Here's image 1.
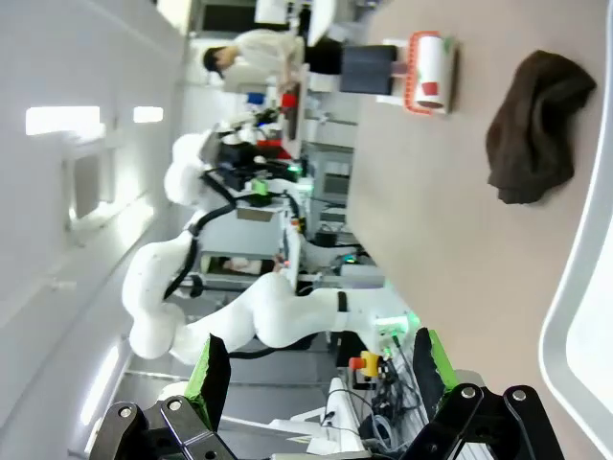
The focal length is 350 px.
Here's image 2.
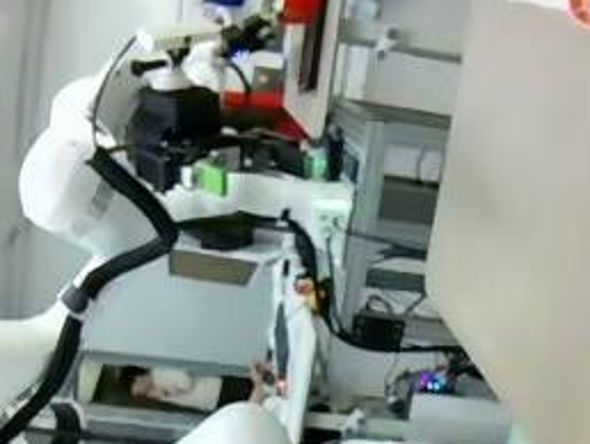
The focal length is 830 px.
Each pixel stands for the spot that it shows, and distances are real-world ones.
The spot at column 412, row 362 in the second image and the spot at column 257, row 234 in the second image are 0.74 meters apart.
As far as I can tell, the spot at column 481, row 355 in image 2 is 0.77 meters from the camera.
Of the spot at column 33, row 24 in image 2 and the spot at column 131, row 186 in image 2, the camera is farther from the spot at column 33, row 24 in image 2.
